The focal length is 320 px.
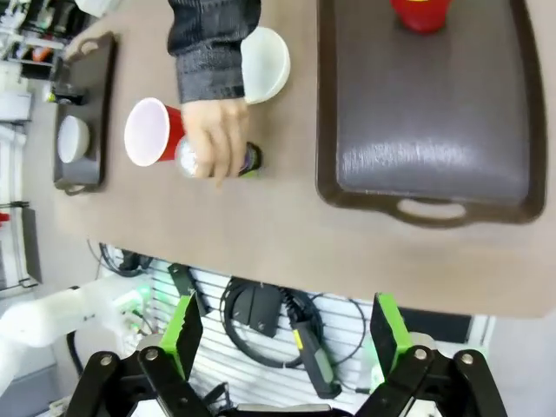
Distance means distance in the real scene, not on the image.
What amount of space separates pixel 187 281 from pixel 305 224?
41.9 cm

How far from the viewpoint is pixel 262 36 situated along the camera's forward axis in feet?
1.237

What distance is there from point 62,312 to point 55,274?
263.9cm

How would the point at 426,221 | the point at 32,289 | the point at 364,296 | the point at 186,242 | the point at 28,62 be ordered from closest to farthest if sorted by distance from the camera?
the point at 426,221
the point at 364,296
the point at 186,242
the point at 28,62
the point at 32,289

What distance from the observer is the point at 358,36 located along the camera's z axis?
0.364 meters

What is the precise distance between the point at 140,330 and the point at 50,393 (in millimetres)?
4040

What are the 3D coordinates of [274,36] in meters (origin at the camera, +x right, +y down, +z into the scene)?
(-0.010, -0.234, 0.370)

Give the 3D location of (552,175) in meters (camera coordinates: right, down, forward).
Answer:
(0.326, -0.048, 0.279)

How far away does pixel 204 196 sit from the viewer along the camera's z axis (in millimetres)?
508

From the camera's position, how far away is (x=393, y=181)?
1.217ft

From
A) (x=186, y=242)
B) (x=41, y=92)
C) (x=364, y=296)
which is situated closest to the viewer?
(x=364, y=296)

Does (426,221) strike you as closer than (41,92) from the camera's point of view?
Yes

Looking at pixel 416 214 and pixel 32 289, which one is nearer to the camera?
pixel 416 214

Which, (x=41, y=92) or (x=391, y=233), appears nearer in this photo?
(x=391, y=233)

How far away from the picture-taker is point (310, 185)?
0.424 meters

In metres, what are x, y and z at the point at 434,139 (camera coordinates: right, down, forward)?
(0.183, -0.091, 0.341)

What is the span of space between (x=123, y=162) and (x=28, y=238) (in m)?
3.443

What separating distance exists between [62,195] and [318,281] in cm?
77.5

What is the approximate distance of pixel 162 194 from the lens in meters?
0.553

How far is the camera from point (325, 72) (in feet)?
1.231

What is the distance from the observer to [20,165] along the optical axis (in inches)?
107.10

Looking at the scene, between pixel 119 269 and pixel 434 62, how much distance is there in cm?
86.9

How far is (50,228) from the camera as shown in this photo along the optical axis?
2.498 metres
